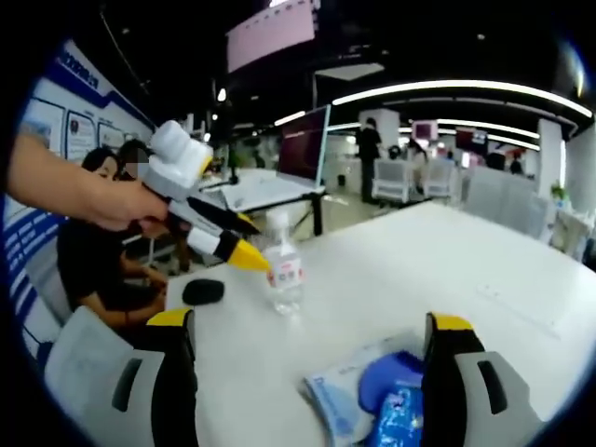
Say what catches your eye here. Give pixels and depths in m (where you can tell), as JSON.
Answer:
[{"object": "blue packets", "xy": [391, 410]}, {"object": "bottle", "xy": [284, 270], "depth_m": 0.284}, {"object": "seated person", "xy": [93, 270]}]

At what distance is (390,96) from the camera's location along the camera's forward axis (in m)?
4.03

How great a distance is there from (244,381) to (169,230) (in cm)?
21.4

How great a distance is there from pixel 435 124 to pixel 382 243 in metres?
3.04

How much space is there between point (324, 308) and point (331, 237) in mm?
296

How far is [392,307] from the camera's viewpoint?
306 millimetres

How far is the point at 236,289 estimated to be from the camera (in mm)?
382

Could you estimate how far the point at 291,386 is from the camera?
0.19 m

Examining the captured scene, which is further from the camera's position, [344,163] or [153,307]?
[344,163]

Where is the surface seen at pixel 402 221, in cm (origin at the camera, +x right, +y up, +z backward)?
(36.3, 2.2, -68.6)

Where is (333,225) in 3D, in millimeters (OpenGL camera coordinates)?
(372, 14, -2696)

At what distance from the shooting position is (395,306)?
30.7 centimetres

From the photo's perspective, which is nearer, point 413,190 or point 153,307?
point 153,307

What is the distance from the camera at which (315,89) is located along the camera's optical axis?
58.6cm

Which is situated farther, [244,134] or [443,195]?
[244,134]

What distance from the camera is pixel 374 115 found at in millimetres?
4424

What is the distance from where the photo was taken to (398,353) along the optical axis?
8.14 inches

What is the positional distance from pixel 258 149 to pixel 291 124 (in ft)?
14.27
